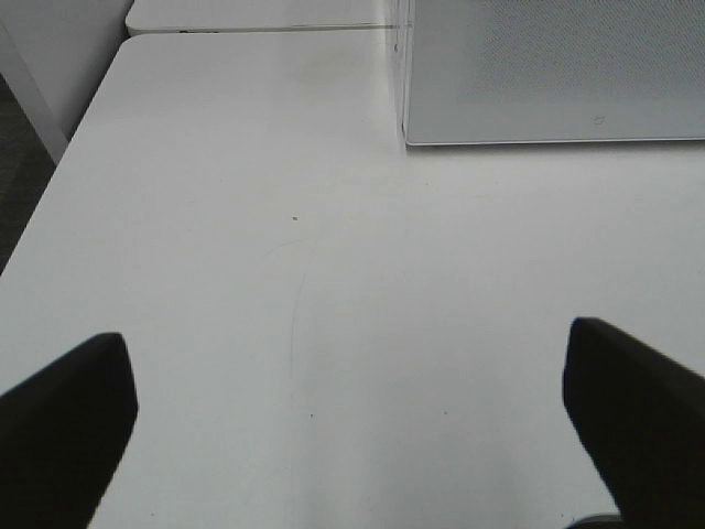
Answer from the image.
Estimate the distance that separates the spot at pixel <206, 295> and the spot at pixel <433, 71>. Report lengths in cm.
26.7 cm
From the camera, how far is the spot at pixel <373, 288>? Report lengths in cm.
44.3 cm
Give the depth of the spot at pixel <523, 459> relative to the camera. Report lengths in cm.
35.4 cm
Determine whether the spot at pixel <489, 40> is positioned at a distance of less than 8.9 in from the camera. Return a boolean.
false
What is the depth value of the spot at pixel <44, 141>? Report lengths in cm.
60.7 cm
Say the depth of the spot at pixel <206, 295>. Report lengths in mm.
444 mm
